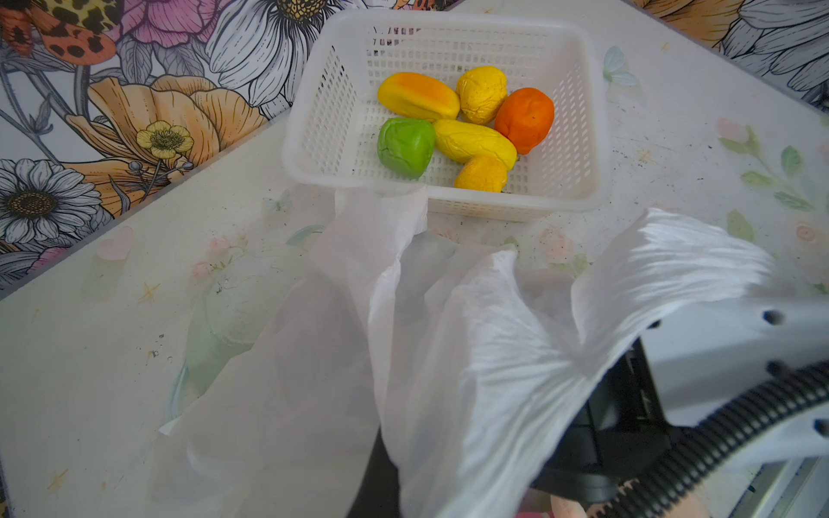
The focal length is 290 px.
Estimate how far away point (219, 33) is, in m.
0.375
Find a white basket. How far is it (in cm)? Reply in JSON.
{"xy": [372, 44], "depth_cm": 42.7}
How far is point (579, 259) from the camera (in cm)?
37.6
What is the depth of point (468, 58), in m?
0.426
